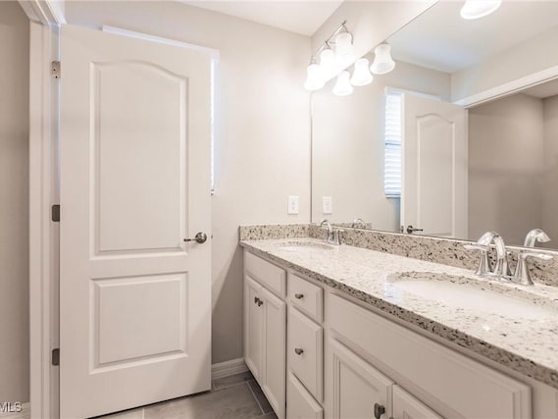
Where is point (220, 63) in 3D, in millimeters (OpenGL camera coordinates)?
(-382, 941, -1778)

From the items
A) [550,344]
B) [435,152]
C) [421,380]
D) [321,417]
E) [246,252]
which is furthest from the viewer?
[246,252]

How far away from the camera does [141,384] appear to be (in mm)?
1478

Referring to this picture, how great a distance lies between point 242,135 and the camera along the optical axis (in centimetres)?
184

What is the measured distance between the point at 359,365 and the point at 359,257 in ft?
1.84

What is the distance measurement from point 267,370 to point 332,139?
4.79ft

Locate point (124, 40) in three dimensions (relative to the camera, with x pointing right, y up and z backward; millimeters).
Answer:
(-820, 890, -1435)

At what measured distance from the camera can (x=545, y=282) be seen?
2.81 feet

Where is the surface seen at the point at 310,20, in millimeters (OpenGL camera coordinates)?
(208, 1283, -1897)

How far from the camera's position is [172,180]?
5.02 ft

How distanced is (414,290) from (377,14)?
1.46m

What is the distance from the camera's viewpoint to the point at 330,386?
0.95 meters

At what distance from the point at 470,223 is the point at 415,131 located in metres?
0.51

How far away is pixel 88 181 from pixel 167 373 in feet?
3.68

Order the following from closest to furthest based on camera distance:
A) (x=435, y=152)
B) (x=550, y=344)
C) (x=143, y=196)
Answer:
(x=550, y=344) → (x=435, y=152) → (x=143, y=196)

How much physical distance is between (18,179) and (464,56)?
2102 millimetres

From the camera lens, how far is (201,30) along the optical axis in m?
1.74

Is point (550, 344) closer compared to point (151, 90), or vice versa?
point (550, 344)

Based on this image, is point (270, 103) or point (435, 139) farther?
point (270, 103)

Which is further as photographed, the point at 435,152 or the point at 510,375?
the point at 435,152

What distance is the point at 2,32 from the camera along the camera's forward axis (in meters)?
1.32

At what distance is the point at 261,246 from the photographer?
161 cm

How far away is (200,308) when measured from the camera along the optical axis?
1606mm
